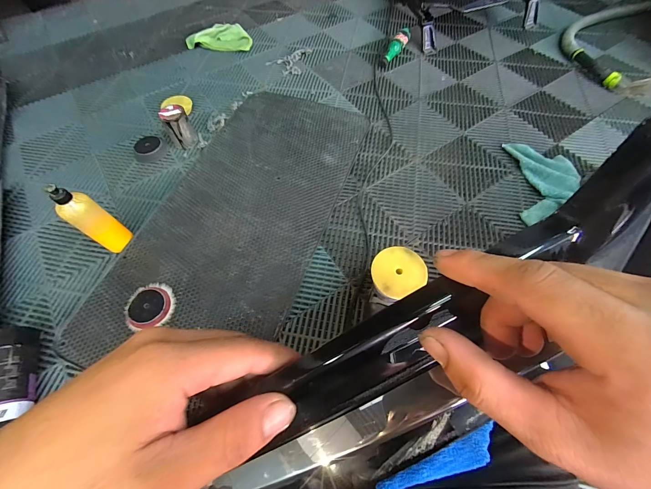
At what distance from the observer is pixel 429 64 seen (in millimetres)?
1068

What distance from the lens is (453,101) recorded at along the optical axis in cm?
96.0

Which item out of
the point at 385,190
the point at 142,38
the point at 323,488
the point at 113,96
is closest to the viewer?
the point at 323,488

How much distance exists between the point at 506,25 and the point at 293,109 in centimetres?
99.9

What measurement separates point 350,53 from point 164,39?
0.780 meters

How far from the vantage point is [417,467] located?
0.380 meters

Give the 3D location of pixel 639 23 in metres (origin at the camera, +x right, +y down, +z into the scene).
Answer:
(1.206, -0.850, 1.094)

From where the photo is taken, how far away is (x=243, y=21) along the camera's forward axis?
4.110ft

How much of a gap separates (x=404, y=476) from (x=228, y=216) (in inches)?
25.26

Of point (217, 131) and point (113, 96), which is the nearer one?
point (217, 131)

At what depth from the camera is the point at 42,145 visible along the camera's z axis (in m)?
0.913

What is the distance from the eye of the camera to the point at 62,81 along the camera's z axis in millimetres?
1062

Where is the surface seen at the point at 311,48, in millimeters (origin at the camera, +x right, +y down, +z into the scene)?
(-54, -777, 1129)

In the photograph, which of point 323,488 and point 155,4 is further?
point 155,4

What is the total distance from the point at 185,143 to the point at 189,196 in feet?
0.649

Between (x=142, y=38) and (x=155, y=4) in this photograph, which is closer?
(x=142, y=38)

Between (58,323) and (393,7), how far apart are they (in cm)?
166.0

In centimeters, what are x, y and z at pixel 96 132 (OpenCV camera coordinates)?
(-74.6, -36.5, 93.1)

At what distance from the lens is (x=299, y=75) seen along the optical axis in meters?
1.047

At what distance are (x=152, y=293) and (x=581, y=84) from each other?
4.840 feet

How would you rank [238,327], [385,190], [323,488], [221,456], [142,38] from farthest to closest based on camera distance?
[142,38]
[385,190]
[238,327]
[323,488]
[221,456]

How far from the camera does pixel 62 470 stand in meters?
0.104

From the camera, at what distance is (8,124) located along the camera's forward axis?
0.951m
